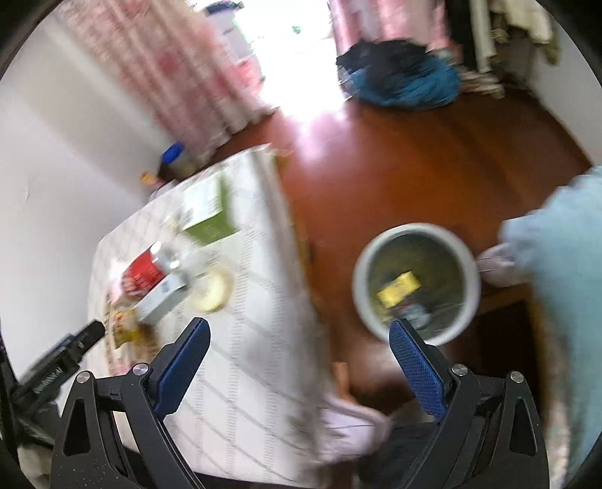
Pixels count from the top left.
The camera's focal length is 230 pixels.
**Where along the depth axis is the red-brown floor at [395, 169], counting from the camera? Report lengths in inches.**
approximately 31.4 inches

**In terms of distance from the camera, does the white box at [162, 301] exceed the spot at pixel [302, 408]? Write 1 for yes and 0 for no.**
1

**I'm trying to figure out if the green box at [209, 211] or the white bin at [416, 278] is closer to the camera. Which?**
the green box

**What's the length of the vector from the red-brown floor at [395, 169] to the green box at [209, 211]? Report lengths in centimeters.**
approximately 74.6 centimeters

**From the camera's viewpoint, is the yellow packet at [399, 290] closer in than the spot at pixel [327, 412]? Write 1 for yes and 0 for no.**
0

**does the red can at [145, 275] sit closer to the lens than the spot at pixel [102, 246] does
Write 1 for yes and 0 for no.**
1

